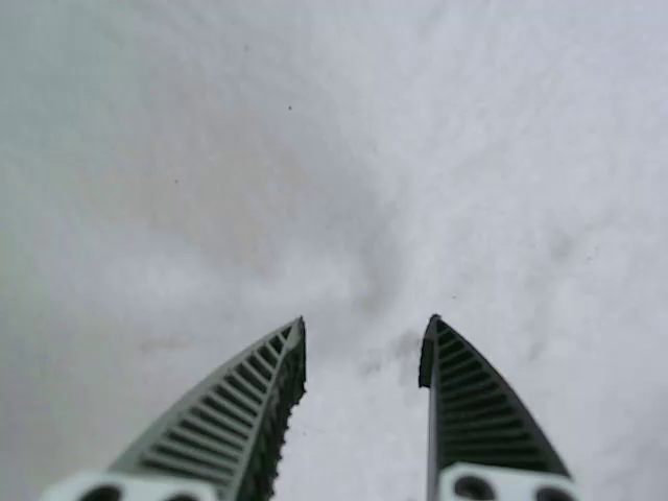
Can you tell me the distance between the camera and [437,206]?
132 mm

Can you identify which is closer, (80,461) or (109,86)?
(109,86)

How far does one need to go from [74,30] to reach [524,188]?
12.6cm

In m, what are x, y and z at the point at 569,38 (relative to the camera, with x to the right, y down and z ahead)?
(0.061, -0.055, 0.123)

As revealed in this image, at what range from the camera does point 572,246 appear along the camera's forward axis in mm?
134

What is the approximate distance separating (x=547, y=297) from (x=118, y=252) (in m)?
0.12

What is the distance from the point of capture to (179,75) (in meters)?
0.12

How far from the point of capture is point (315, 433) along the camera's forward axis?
0.15 metres

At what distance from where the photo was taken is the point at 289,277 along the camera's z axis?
0.444 feet

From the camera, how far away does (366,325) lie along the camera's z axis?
139 millimetres

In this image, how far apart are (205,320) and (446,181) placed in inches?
3.14

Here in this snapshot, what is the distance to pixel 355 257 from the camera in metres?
0.13

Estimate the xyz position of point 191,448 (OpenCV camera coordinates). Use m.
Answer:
(-0.025, 0.034, 0.082)

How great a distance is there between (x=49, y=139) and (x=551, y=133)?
135 mm

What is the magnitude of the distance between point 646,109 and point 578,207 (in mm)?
31

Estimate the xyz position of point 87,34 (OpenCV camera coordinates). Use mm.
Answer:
(-63, -56, 121)

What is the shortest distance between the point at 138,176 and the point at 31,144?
2.9cm

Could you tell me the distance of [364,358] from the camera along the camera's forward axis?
0.14 m

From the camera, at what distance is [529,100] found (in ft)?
0.41

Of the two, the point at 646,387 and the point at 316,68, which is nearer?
the point at 316,68

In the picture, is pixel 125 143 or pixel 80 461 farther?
pixel 80 461
